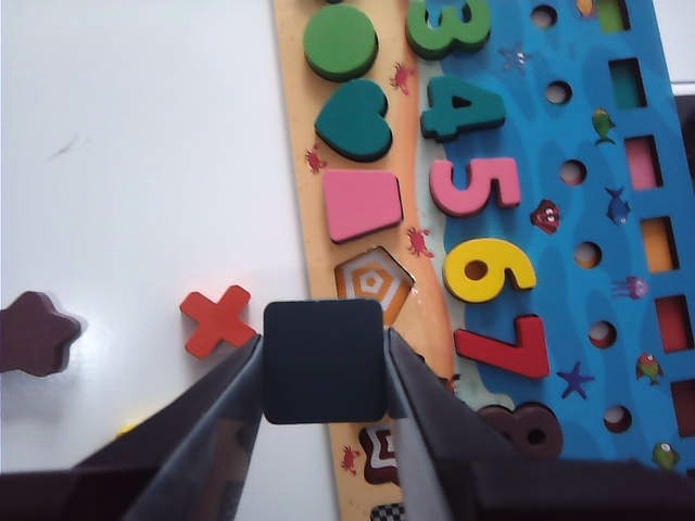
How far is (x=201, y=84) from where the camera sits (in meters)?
0.23

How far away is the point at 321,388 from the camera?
0.13 meters

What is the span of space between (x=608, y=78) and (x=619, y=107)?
0.048ft

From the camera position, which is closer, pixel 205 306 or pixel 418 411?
pixel 418 411

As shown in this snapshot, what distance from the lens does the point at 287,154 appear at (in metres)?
0.23

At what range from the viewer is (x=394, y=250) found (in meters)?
0.23

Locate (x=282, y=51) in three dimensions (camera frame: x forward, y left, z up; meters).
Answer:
(0.235, 0.034, 0.098)

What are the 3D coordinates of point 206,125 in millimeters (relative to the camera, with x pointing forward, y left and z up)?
(226, 67, 61)

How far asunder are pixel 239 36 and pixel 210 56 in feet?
0.06

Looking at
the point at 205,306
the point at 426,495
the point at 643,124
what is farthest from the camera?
the point at 643,124

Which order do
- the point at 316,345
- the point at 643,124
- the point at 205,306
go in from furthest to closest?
the point at 643,124, the point at 205,306, the point at 316,345

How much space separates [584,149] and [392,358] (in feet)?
0.54

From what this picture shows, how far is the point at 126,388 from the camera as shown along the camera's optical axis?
20.6 centimetres

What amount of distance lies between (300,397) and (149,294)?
0.11m

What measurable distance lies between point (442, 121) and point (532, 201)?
5.5 cm

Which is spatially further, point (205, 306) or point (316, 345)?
point (205, 306)

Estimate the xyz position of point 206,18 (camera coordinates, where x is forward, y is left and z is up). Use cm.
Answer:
(23.2, 6.9, 11.2)

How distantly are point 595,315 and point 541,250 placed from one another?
0.04 metres

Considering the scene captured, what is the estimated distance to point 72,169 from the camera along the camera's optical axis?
0.689 ft

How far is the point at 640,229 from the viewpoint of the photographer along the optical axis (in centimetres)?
22.4

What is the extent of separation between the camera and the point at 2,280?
198 mm

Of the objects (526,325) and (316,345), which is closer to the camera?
(316,345)

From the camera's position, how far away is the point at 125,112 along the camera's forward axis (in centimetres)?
21.9
